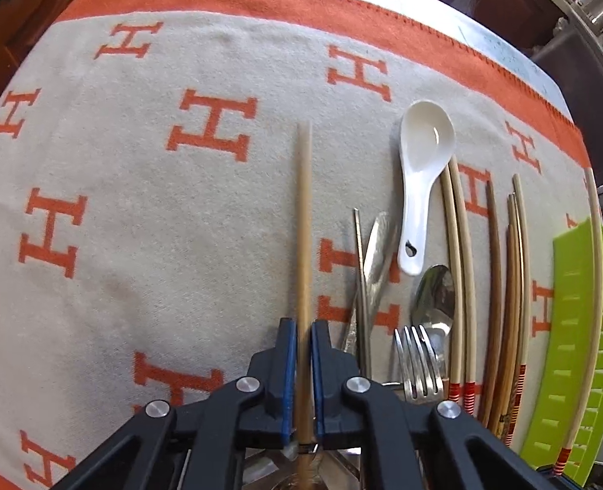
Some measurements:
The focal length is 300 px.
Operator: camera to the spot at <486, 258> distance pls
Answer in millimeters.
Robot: 170
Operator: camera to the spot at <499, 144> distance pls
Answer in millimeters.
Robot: 198
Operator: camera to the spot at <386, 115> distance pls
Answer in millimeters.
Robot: 175
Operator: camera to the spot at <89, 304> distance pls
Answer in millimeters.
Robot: 117
